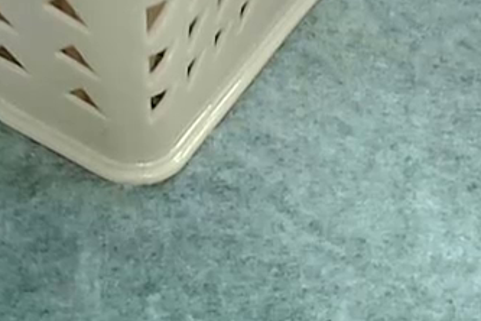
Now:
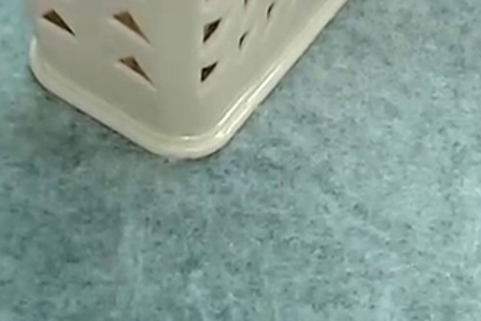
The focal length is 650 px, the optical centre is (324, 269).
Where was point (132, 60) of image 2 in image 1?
[81, 91]
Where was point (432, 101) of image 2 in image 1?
[384, 118]
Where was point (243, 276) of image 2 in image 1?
[201, 298]
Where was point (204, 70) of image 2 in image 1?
[153, 98]
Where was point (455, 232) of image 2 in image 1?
[409, 243]
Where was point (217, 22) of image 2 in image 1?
[162, 52]
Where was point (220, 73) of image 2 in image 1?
[170, 100]
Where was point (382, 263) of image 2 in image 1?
[337, 278]
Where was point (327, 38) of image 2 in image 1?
[279, 60]
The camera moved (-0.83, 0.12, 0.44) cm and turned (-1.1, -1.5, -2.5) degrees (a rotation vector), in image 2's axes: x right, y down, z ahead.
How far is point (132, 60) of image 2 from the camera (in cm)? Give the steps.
In image 1: (81, 91)
Lens distortion: small
Without the rotation = (81, 91) rotated by (1.1, 1.5, 2.5) degrees = (107, 69)
Disparity in x = 107 − 132 = -25 px
Pixels from centre = 107 − 324 = -217 px
Depth = (focal length × move right − pixels from centre × move ahead) / disparity = (650 × (-0.83) − (-217) × 0.44) / (-25) = (-539.5 − (-95.48)) / (-25) = -444.02 / (-25) = 17.8 cm
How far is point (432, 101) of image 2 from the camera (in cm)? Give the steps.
In image 1: (384, 118)
Lens distortion: small
Without the rotation = (384, 118) rotated by (1.1, 1.5, 2.5) degrees = (408, 107)
Disparity in x = 408 − 432 = -24 px
Pixels from centre = 408 − 324 = 84 px
Depth = (focal length × move right − pixels from centre × move ahead) / disparity = (650 × (-0.83) − 84 × 0.44) / (-24) = (-539.5 − 36.96) / (-24) = -576.46 / (-24) = 24.0 cm
